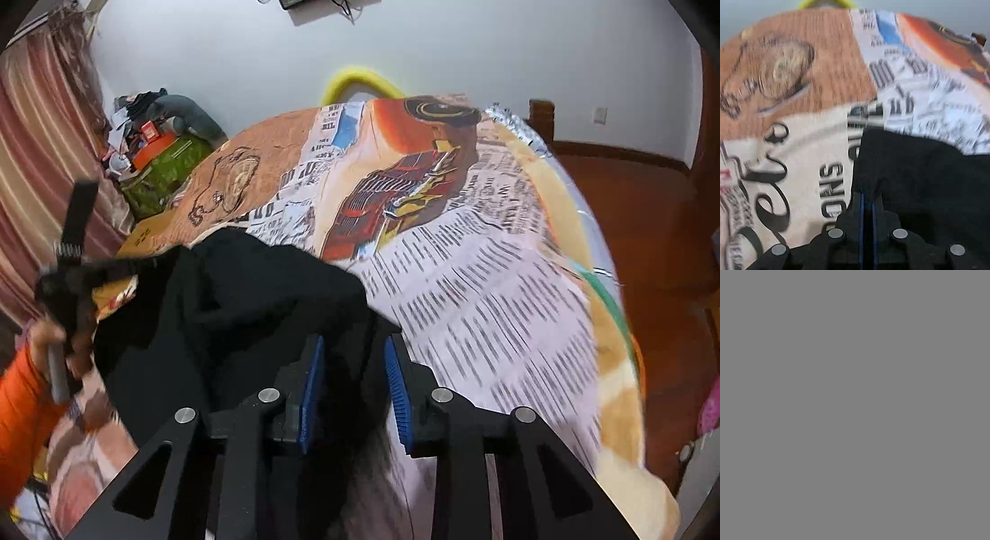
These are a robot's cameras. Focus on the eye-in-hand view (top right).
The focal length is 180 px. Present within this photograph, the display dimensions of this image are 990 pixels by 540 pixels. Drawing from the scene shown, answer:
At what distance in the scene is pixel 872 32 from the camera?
0.377 meters

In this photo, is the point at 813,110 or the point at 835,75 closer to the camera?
the point at 813,110

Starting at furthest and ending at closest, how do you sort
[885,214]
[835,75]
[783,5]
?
1. [783,5]
2. [835,75]
3. [885,214]

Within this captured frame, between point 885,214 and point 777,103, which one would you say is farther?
point 777,103

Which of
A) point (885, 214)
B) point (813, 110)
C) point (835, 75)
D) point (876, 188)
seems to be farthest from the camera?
point (835, 75)

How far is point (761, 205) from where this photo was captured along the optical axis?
6.70 inches

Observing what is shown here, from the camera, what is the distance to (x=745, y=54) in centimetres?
33.7

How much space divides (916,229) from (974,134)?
13.5cm

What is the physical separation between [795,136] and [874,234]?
0.167 metres

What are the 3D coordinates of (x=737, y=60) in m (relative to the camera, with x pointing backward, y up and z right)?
(-0.338, 0.179, -0.273)

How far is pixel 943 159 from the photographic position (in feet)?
0.483

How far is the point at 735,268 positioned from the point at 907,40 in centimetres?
49.3

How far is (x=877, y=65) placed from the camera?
0.285 meters

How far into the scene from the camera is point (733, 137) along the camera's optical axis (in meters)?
0.268

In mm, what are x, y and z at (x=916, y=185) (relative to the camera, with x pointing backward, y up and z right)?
(-133, -39, 47)

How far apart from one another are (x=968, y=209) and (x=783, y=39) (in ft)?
1.424

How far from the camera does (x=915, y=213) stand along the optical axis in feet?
0.371

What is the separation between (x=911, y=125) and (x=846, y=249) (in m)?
0.161

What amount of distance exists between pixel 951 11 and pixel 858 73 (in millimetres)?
1300

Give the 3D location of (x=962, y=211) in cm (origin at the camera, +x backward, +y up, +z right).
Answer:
(-10.9, -5.5, 7.8)

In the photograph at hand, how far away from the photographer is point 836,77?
28.6 centimetres

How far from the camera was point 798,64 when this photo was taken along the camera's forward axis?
1.026 ft

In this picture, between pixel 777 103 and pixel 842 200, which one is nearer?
pixel 842 200
